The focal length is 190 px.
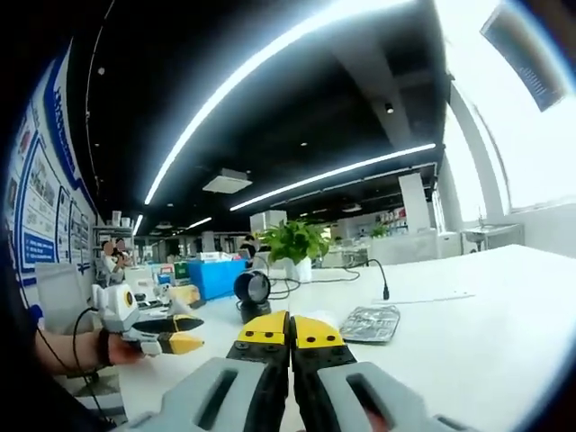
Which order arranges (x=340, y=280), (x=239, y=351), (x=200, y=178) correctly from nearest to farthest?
(x=239, y=351) < (x=340, y=280) < (x=200, y=178)

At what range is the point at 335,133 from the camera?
9.855ft

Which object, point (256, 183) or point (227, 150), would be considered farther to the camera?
point (256, 183)

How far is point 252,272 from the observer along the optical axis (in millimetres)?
448

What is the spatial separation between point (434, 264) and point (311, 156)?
3318 millimetres

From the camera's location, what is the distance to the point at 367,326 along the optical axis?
317 millimetres

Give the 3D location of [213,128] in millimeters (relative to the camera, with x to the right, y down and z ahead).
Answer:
(-1314, -1449, 2466)

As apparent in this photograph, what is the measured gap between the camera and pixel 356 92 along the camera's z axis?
2.06 metres

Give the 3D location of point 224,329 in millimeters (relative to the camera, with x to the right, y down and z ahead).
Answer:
(-177, 255, 377)

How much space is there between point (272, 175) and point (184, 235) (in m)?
3.42

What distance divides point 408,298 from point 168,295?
794mm

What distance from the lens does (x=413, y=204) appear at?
14.739 ft

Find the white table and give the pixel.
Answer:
(486,324)

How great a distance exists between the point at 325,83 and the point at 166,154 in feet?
9.62

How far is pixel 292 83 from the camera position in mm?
1900

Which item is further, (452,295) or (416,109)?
(416,109)

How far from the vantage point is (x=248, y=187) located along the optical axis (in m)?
4.70

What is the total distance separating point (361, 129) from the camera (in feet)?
9.46
